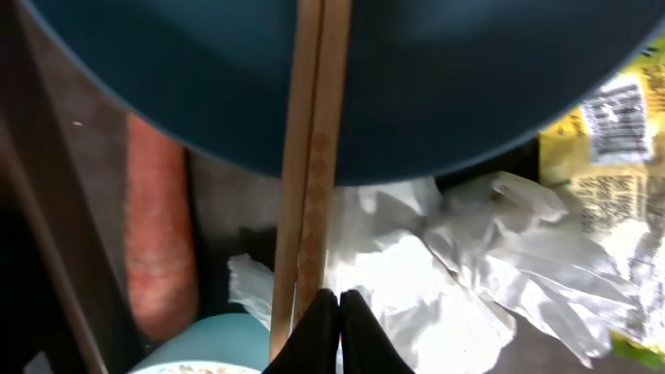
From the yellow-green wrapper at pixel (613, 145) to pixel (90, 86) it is 0.208 metres.
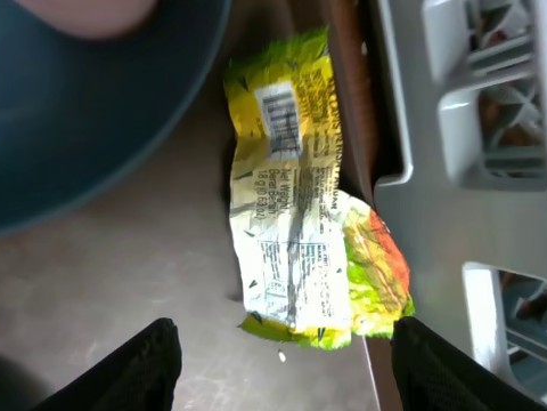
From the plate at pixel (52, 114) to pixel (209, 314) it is 0.112 metres.
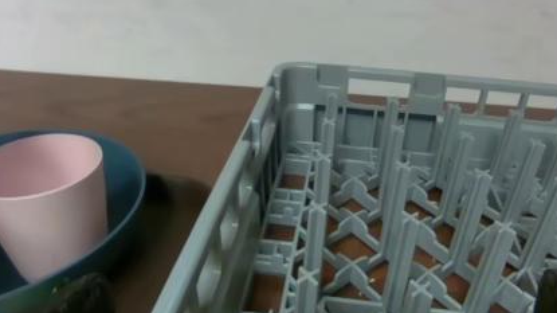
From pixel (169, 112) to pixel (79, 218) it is 0.288 metres.
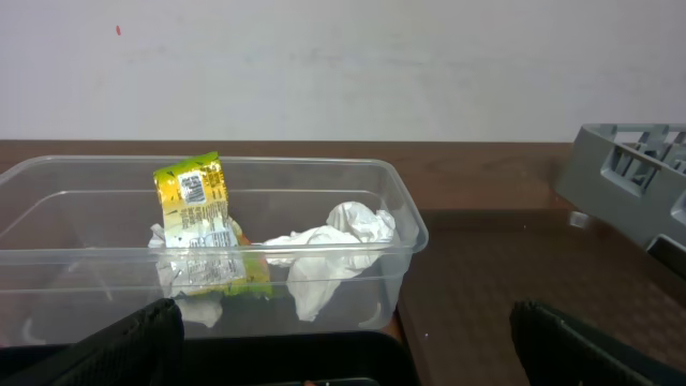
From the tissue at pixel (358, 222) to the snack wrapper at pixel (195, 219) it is 0.135 metres.
